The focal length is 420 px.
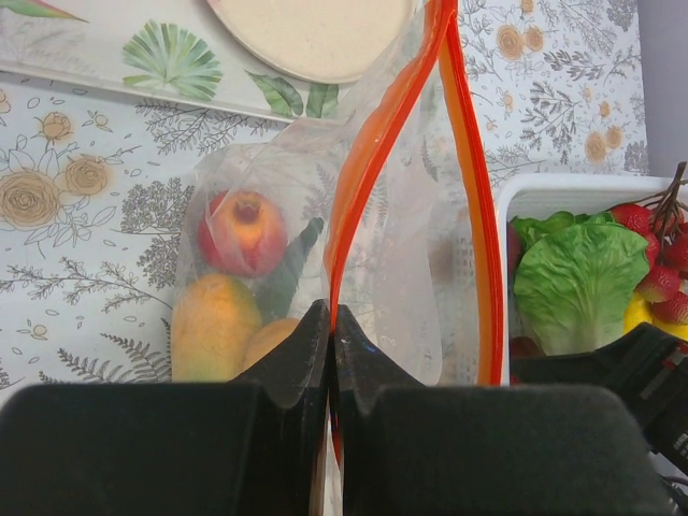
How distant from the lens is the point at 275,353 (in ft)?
0.312

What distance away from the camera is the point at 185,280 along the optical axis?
0.318 metres

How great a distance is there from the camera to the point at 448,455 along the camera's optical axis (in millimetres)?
30

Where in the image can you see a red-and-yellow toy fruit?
[242,230]

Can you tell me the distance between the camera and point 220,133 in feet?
1.133

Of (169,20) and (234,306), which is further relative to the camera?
(169,20)

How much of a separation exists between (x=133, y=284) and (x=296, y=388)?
28.7 cm

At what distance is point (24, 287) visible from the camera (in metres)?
0.292

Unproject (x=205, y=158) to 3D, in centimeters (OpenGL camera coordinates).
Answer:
(-10.5, 8.4, -34.0)

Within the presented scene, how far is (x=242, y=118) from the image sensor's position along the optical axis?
35.2 centimetres

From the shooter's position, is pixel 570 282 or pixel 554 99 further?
pixel 554 99

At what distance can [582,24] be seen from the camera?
52.2 centimetres

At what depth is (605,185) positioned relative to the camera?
1.259ft

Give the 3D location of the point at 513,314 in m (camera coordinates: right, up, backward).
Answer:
(0.186, -0.055, -0.439)

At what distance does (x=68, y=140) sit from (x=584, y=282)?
1.473 feet

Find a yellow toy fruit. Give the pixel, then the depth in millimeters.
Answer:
(213, 328), 279 millimeters

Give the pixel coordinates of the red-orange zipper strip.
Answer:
(371, 151)

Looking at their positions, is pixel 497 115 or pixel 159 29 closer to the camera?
pixel 159 29

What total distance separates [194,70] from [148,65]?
0.108 feet

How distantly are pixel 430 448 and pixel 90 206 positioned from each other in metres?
0.340
